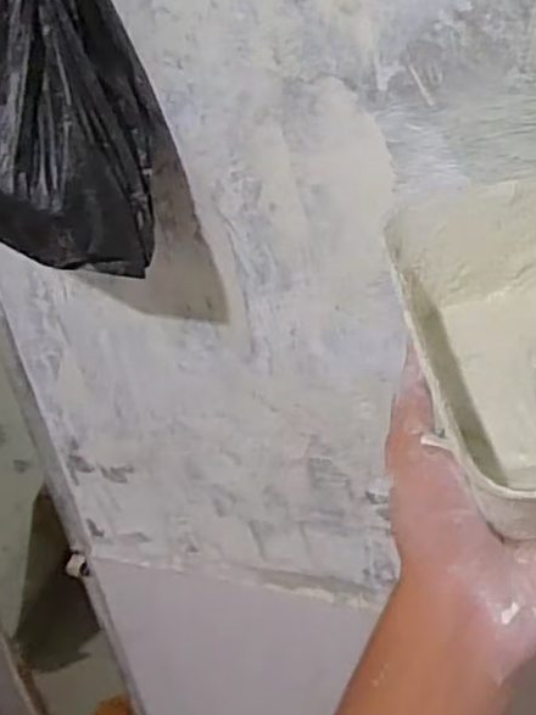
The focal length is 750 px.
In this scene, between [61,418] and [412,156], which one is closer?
[412,156]

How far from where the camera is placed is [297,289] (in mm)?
505

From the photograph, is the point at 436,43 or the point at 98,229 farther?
the point at 98,229

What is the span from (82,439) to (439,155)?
418 millimetres

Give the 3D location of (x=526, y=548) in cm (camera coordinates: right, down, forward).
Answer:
(11.5, 8.2, 34.0)

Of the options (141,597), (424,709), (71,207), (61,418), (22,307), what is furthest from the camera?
(141,597)

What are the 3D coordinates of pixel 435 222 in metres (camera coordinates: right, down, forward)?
(0.091, -0.074, 0.394)

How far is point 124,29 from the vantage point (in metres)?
0.438

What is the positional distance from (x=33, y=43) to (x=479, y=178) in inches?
10.18

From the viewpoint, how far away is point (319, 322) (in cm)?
51.3

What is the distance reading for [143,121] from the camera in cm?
44.0

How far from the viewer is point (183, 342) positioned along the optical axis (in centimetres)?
57.4

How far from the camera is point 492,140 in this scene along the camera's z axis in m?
0.395

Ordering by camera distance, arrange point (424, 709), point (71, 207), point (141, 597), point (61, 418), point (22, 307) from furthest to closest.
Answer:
point (141, 597), point (61, 418), point (22, 307), point (71, 207), point (424, 709)

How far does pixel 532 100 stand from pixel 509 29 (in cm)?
4.0

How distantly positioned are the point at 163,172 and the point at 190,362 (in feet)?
0.503

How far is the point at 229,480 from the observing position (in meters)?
0.644

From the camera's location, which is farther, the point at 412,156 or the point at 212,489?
the point at 212,489

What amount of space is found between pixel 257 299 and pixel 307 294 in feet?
0.124

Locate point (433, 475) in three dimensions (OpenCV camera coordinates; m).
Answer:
(0.073, 0.050, 0.335)

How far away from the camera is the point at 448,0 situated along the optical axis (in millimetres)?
361

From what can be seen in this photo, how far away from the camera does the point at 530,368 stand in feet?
1.281

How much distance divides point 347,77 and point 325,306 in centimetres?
15.8
